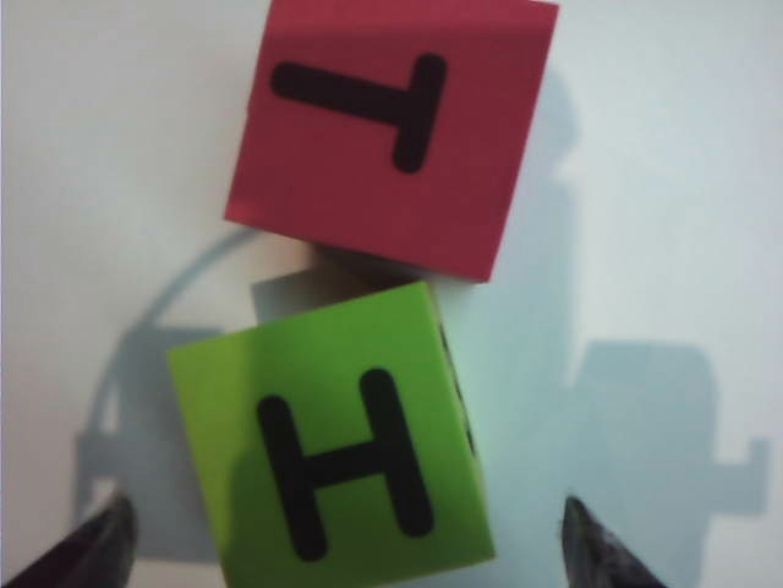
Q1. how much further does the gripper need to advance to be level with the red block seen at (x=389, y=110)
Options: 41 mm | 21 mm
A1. 41 mm

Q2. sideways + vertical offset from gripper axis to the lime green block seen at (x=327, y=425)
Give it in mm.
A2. 5 mm left, 6 mm up

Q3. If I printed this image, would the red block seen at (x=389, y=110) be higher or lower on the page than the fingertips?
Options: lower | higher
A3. higher

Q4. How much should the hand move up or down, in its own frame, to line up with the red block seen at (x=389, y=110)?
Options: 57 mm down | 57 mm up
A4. 57 mm up

